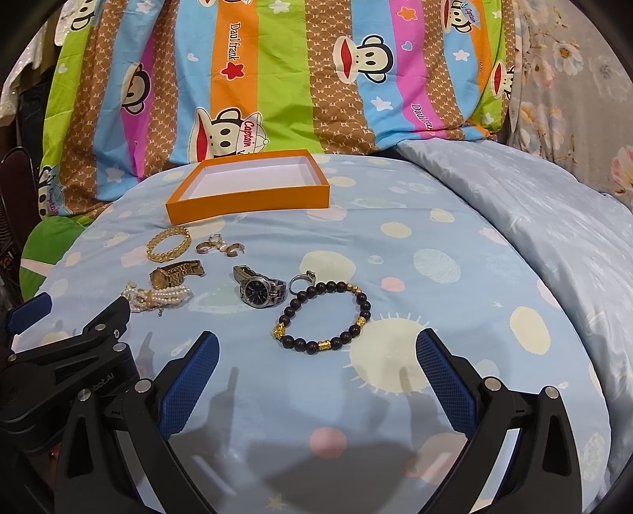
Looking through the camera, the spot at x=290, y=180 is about 0.38 m away.
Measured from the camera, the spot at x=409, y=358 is 0.15 m away.
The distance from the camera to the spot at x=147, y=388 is 0.06 m.
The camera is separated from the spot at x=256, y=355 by 0.15 m.
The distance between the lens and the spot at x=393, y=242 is 0.25 m.
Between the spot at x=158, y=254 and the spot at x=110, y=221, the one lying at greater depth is the spot at x=110, y=221.
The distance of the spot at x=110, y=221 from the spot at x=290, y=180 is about 0.32 m.
